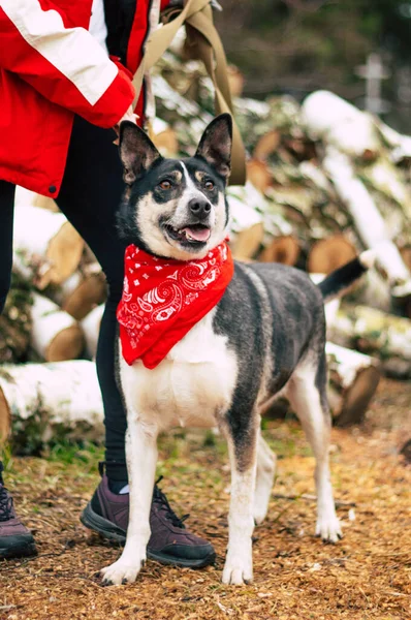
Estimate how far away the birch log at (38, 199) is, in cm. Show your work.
Edge pixels: (14, 202), (59, 209)
True size ≈ 31.7 cm
Size in pixels = √((59 − 14)² + (209 − 202)²) = 46 px
Focal length ≈ 750 px
Distance from the camera = focal length × true size ÷ size in pixels = 750 × 31.7 ÷ 46 = 516.8 cm
